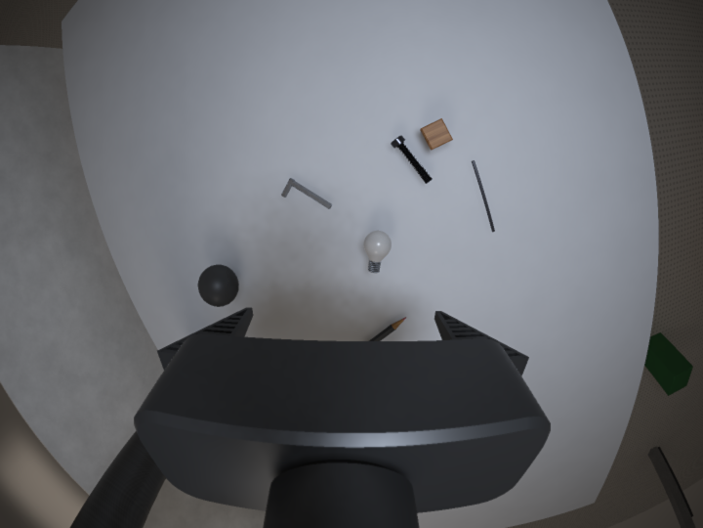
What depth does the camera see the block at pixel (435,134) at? 286mm.
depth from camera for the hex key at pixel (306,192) 351mm.
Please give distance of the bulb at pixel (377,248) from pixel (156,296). 394mm.
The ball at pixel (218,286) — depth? 368mm.
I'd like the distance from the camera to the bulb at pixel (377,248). 333mm.
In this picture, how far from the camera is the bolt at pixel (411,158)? 312mm.
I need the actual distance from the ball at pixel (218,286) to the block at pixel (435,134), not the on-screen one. 307mm.
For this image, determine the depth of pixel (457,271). 356mm.
